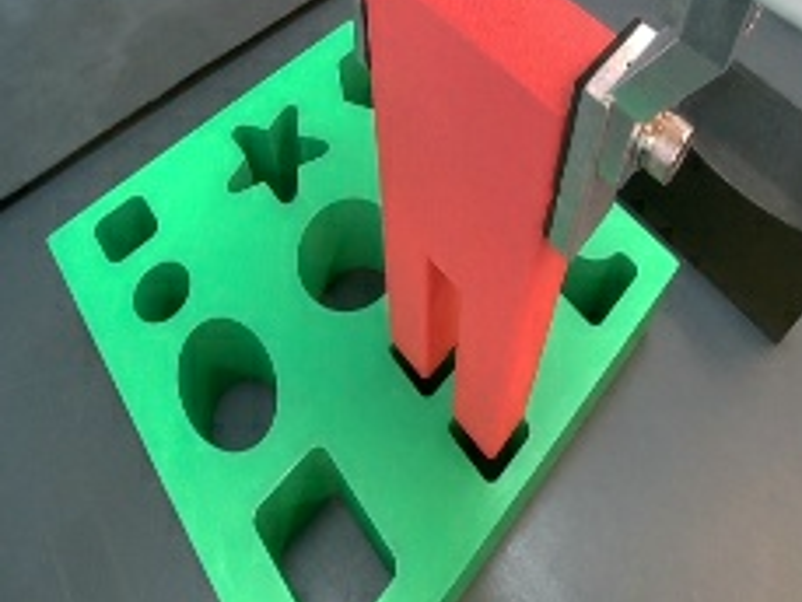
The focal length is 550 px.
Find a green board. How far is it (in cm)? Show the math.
Location: (222, 271)
Edges: (96, 204), (522, 499)
Apparent span = √((522 − 96)² + (499 − 204)²) = 518 px
True span ≈ 24.4 cm
Depth = focal length × true span / apparent span = 550 × 24.4 / 518 = 25.9 cm
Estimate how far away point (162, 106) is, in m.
0.40
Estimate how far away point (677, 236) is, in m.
0.34
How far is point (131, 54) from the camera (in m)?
0.38
